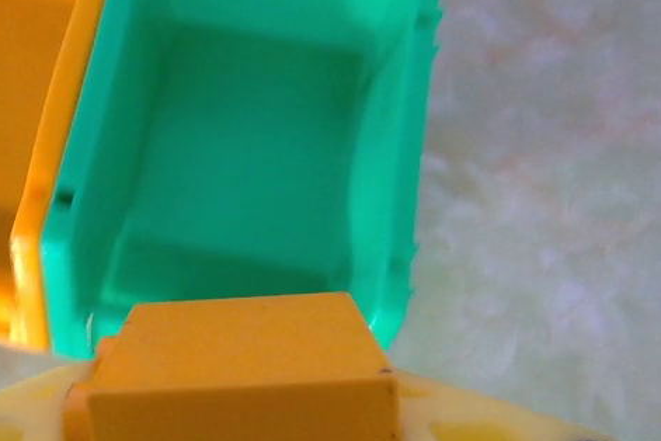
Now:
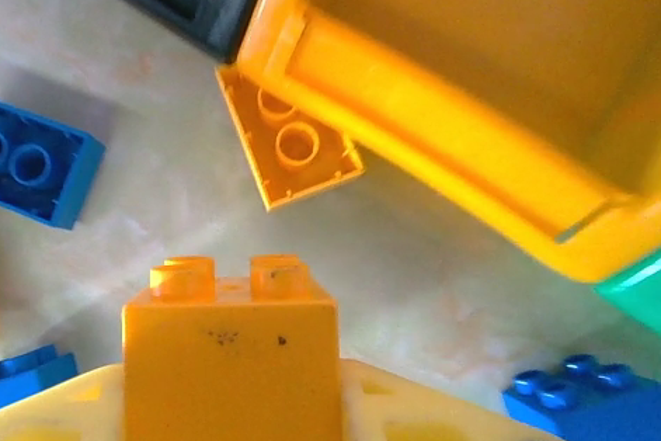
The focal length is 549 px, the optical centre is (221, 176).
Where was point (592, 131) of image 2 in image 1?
hidden
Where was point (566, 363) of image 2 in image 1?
hidden
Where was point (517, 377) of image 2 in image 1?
hidden
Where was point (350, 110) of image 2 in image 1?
out of view
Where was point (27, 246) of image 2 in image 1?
out of view
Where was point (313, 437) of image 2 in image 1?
on the gripper
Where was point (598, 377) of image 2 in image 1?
hidden
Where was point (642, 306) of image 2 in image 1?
[76, 355]
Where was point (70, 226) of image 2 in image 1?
out of view
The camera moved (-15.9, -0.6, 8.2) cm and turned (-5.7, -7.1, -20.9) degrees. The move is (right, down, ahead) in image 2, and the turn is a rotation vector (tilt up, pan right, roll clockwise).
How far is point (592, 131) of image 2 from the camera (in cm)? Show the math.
Same point in image 1: hidden, so can't triangulate
Depth ≈ 18.0 cm
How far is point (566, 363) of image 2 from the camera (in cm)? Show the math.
Same point in image 1: hidden, so can't triangulate
Depth ≈ 16.8 cm
